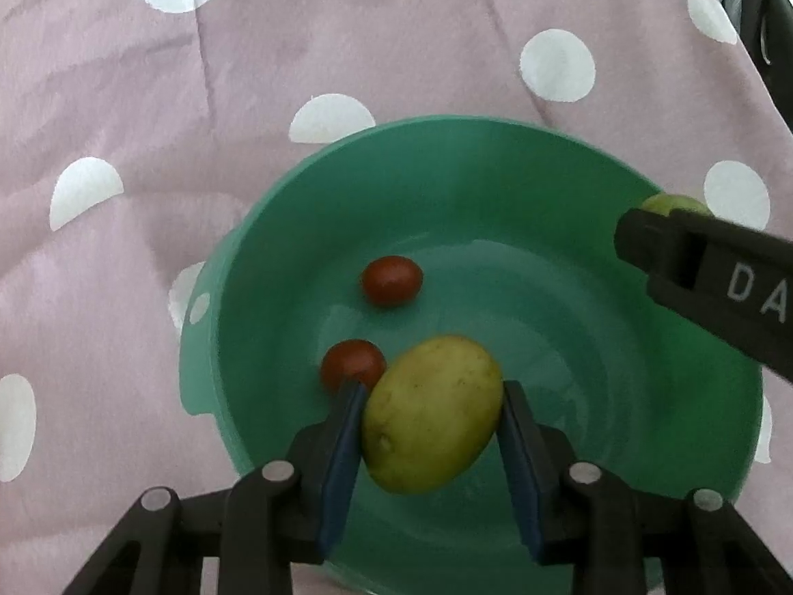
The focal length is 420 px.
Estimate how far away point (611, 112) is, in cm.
29.8
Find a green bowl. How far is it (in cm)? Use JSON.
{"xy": [508, 212], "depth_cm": 22.2}
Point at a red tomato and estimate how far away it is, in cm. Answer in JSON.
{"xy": [391, 280], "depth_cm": 19.7}
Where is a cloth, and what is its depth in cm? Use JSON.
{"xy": [110, 54], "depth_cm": 18.1}
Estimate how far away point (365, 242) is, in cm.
20.7
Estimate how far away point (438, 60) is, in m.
0.309
